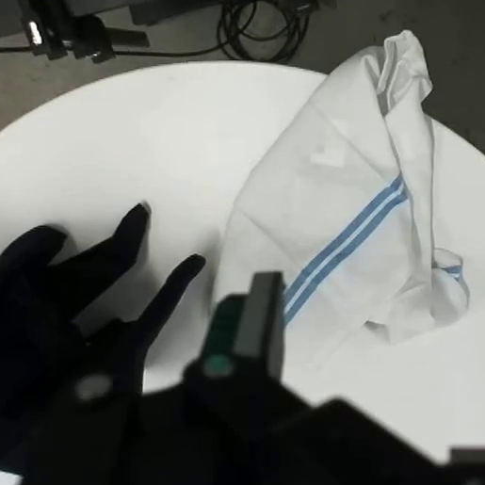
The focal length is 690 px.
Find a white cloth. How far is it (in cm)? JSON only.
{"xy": [321, 200], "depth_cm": 75.4}
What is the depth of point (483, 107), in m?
1.517
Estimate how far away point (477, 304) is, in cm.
79.8
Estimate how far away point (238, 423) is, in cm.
10.3
